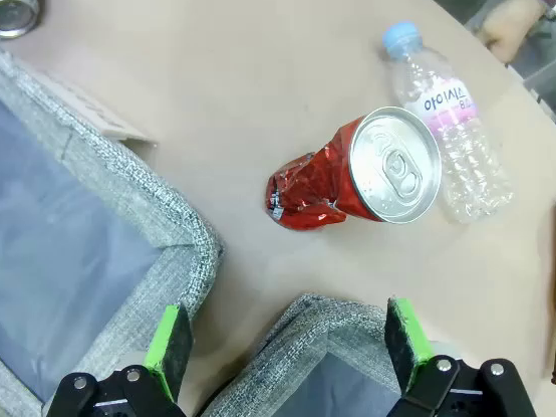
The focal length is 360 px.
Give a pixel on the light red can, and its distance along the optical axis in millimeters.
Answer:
(355,178), 146 millimeters

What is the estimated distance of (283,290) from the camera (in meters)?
0.254

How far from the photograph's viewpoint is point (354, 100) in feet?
0.931

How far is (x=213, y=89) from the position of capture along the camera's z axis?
0.878 ft

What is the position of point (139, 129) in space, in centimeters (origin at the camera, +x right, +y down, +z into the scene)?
(-10.4, -5.9, 25.5)

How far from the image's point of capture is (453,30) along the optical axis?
31.5 centimetres

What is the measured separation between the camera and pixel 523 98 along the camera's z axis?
31.8 centimetres

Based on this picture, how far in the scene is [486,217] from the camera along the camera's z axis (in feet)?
0.942

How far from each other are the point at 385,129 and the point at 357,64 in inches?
6.46

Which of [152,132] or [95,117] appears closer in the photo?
[95,117]

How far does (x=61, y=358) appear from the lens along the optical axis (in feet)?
0.707

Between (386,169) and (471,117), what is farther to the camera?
(471,117)

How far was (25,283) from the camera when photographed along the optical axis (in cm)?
21.9

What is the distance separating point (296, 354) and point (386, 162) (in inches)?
3.88

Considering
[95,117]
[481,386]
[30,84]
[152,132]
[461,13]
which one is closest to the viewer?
[481,386]

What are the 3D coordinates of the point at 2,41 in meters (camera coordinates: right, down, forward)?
(-0.258, -0.157, 0.246)

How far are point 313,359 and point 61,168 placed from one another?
226mm

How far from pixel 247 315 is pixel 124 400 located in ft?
0.546
